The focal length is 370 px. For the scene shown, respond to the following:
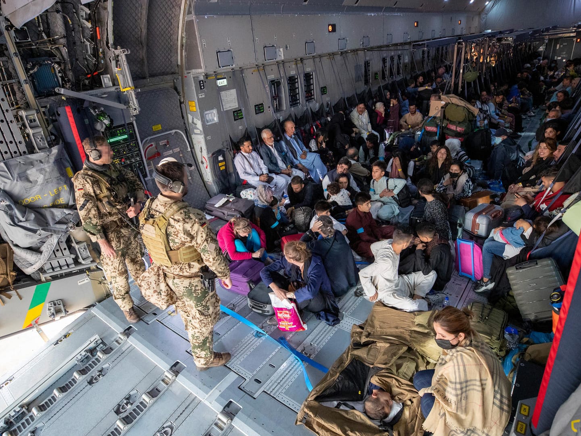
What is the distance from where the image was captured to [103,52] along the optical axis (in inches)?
197

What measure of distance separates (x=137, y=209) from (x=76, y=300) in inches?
69.2

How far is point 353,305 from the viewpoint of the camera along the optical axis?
432cm

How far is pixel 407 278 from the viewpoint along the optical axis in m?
4.02

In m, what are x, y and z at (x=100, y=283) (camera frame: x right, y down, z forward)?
(-2.44, 0.85, 4.69)

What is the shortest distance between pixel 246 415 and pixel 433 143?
5.69m

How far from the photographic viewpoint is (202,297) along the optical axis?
130 inches

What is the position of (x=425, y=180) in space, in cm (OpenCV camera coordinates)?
(172, -47, 474)

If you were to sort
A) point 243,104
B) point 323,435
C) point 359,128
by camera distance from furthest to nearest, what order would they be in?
point 359,128
point 243,104
point 323,435

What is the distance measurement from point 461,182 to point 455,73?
28.1ft

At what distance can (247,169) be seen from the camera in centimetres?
688

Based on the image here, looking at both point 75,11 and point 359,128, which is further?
point 359,128

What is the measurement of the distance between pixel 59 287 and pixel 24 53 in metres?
2.79

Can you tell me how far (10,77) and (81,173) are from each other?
59.0 inches

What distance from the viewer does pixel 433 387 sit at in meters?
2.33

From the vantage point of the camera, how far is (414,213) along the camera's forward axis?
5130mm

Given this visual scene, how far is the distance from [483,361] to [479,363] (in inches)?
1.0

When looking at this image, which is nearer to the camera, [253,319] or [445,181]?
[253,319]

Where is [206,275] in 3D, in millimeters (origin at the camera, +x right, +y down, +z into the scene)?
(-749, 511, 3268)

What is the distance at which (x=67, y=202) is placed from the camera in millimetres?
4203

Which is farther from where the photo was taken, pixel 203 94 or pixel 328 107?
pixel 328 107

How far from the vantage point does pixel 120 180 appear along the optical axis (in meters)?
3.91

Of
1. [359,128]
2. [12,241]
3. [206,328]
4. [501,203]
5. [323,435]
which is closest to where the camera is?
[323,435]
